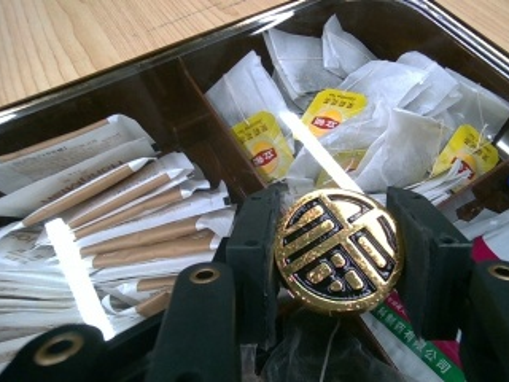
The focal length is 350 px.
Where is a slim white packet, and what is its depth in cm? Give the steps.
Location: (10, 171)
Edges: (54, 139), (64, 167)
Span in the image = √((64 − 54)² + (167 − 139)²) = 30 px
Actual span ≈ 1.2 cm
Depth = focal length × actual span / span in the image = 350 × 1.2 / 30 = 14.0 cm
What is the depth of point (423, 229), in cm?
7.7
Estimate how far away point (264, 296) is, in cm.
7.2
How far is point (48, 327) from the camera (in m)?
0.11
